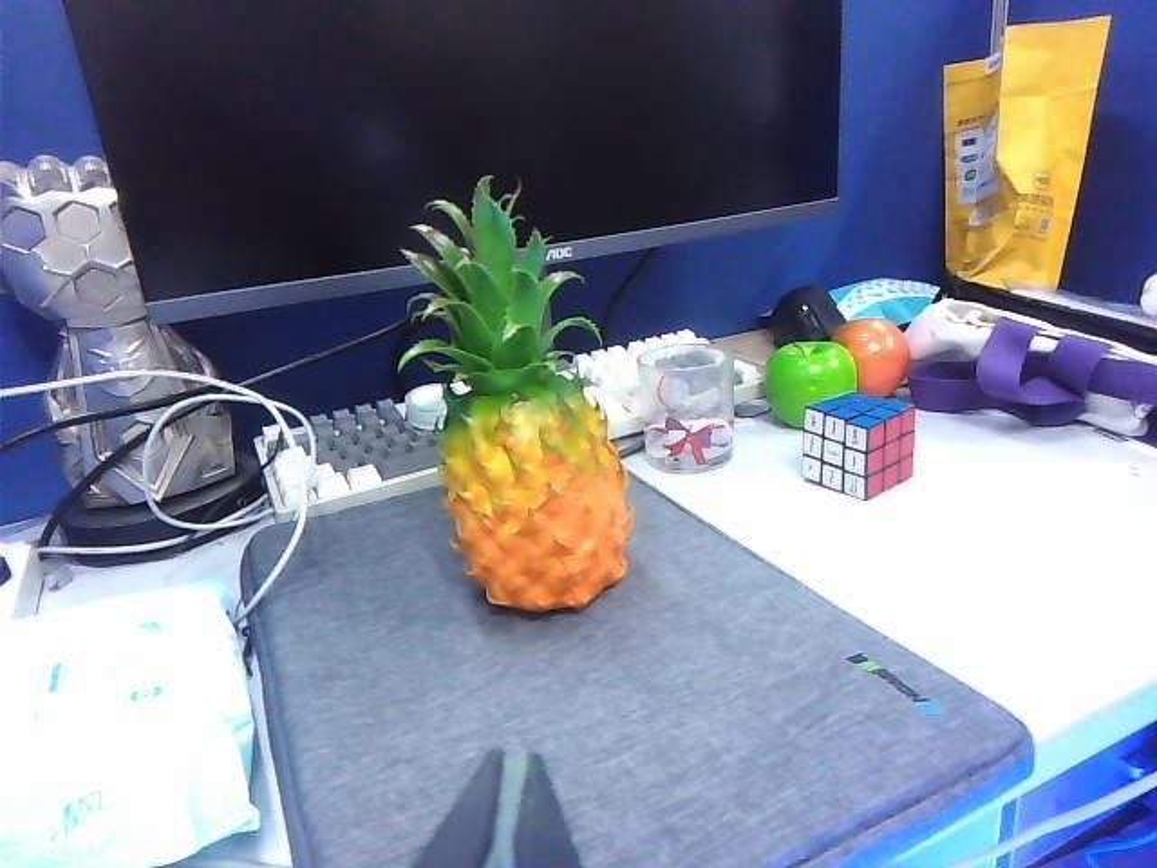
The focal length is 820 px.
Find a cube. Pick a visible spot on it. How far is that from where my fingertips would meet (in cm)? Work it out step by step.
Where the fingertips would meet: at (513, 765), depth ≈ 9.5 cm
Cube: at (857, 434), depth ≈ 58.3 cm
Forward = object depth - fingertip depth = 58.3 - 9.5 = 48.8 cm
Right of the fingertips ≈ 19.6 cm
Down from the fingertips ≈ -3.9 cm
Total distance = √(forward² + right² + down²) = √(48.8² + 19.6² + (-3.9)²) = 52.7 cm
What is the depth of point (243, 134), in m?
0.553
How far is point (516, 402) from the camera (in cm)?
42.0
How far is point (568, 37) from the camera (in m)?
0.641
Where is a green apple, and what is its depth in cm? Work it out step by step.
Position in the image: (808, 371)
Edges: (769, 401), (845, 349)
Apparent size = √((845 - 769)² + (401 - 349)²) = 92 px
True size ≈ 8.0 cm
Distance = focal length · true size / apparent size = 820 · 8.0 / 92 = 71.3 cm
